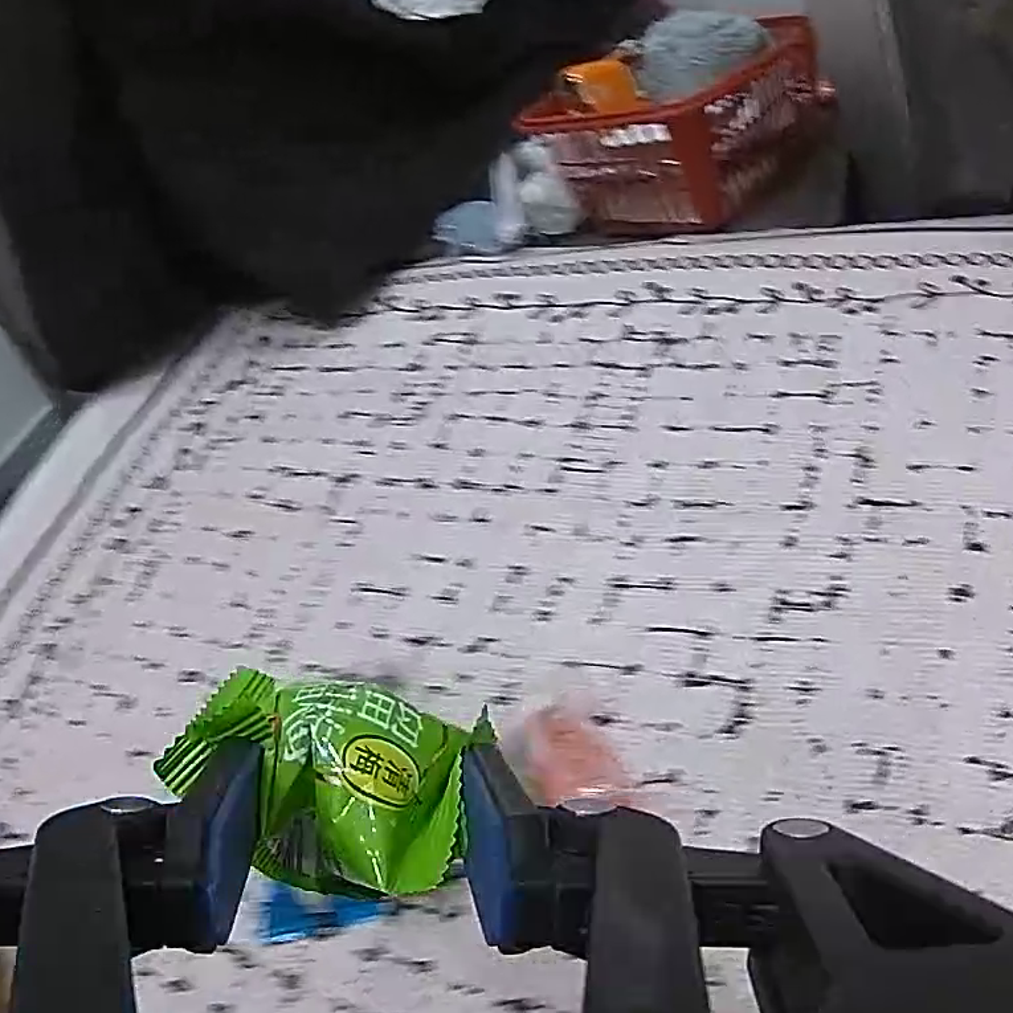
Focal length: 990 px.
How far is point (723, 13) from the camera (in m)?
0.56
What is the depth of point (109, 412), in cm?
64.0
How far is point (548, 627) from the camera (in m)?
0.36
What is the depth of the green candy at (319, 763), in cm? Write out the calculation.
True size ~ 3.0 cm
Edges: (287, 882), (341, 682)
Size in pixels = sqrt((341 - 287)**2 + (882 - 682)**2) = 207 px
Distance from the camera = focal length * true size / size in pixels = 990 * 3.0 / 207 = 14.3 cm
